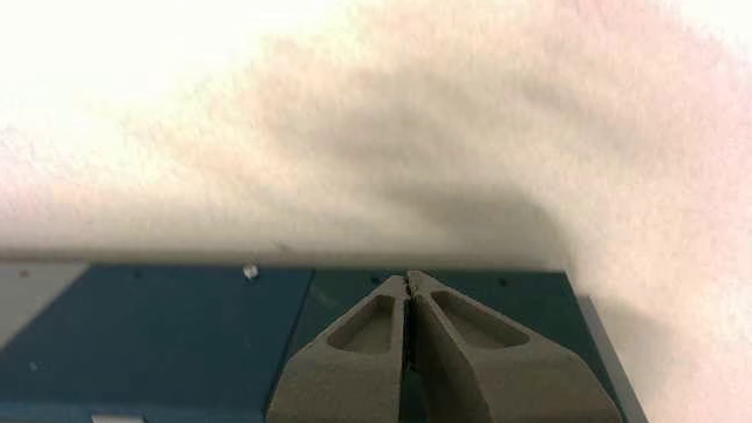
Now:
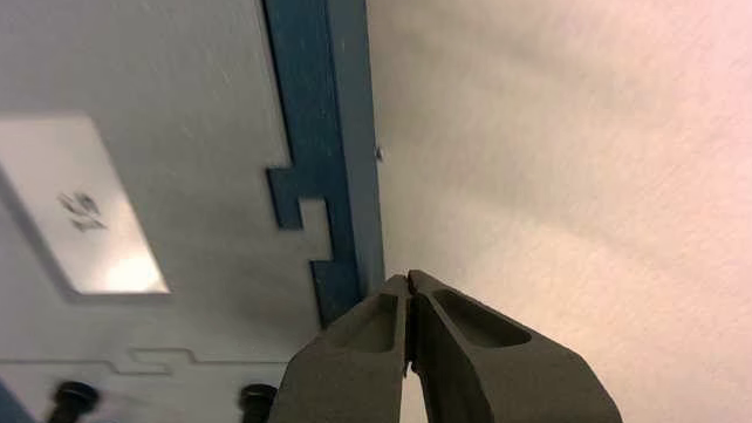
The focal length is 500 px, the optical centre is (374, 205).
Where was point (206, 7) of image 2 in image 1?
out of view
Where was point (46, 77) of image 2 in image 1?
out of view
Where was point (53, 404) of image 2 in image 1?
out of view
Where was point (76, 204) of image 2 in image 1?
out of view
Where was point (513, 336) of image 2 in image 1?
on the gripper
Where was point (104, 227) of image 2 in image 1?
out of view
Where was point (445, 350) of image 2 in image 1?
on the gripper
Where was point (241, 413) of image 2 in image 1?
out of view
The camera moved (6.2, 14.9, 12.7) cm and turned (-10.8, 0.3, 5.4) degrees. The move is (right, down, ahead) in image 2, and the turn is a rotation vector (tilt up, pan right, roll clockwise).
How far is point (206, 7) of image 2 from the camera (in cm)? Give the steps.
Match in image 1: out of view, so can't triangulate
Depth by eye ~ 7.9 cm
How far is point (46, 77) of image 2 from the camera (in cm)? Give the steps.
Match in image 1: out of view, so can't triangulate
Depth by eye ~ 8.7 cm
